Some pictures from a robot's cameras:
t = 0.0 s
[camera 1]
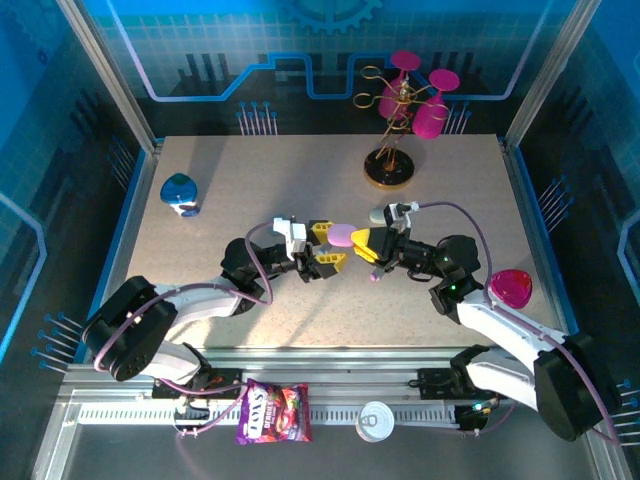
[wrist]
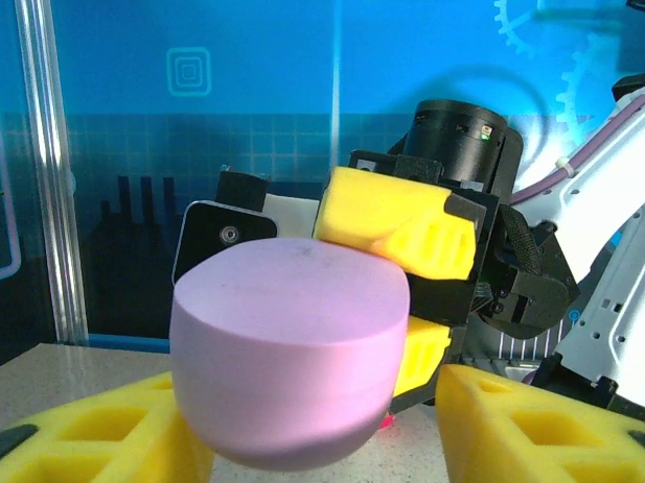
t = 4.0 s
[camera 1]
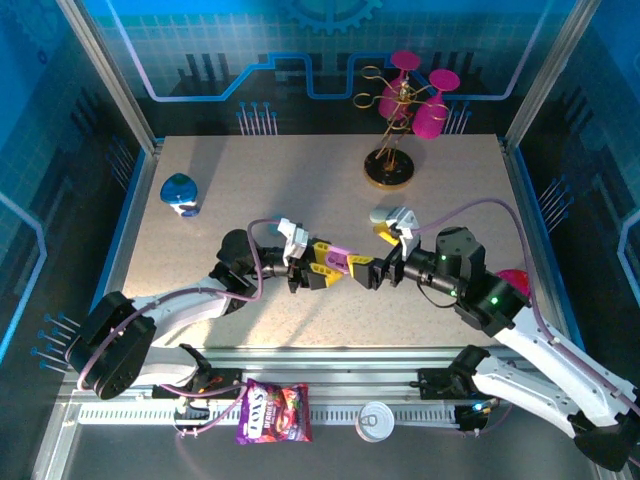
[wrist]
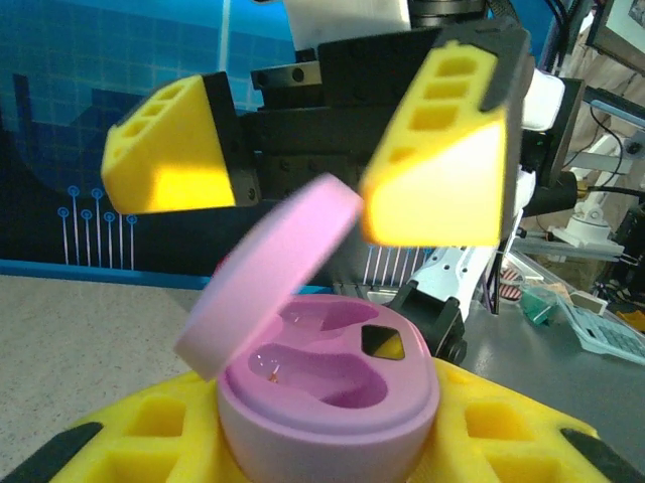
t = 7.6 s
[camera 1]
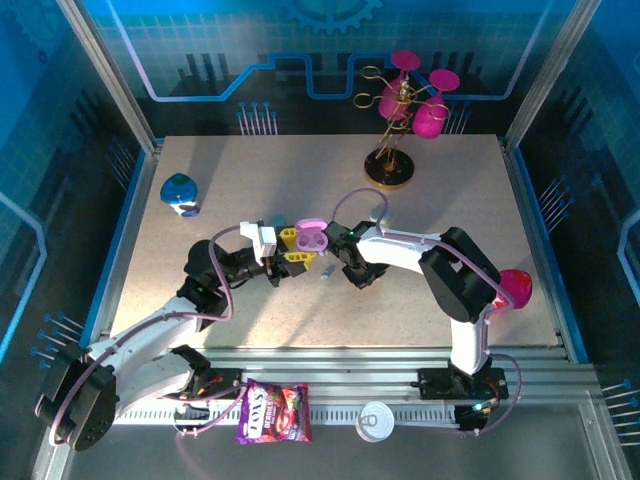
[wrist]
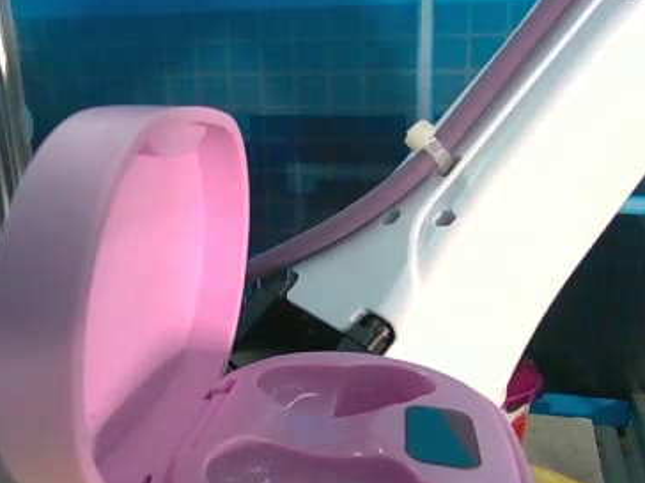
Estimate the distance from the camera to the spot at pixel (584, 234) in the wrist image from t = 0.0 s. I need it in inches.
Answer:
11 in
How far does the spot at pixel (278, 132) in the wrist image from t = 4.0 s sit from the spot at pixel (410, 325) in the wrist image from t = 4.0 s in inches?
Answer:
5 in
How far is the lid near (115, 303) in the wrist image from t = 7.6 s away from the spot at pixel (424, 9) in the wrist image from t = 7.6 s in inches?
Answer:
26 in
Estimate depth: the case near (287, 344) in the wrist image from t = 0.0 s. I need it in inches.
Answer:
2 in
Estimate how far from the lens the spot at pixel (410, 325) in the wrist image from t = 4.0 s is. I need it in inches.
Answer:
3 in
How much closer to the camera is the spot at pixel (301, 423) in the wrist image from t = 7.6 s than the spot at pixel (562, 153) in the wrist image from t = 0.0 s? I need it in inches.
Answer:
21 in
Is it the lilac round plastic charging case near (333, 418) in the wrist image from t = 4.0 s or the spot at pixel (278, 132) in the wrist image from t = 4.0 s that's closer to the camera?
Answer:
the lilac round plastic charging case near (333, 418) in the wrist image from t = 4.0 s
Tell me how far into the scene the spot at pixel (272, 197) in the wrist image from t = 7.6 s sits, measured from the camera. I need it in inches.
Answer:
31 in
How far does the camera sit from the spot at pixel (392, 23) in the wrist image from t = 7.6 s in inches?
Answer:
27 in
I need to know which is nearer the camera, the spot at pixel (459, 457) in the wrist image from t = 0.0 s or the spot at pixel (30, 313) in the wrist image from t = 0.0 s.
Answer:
the spot at pixel (459, 457) in the wrist image from t = 0.0 s
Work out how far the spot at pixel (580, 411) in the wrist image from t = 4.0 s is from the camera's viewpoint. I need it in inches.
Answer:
20 in
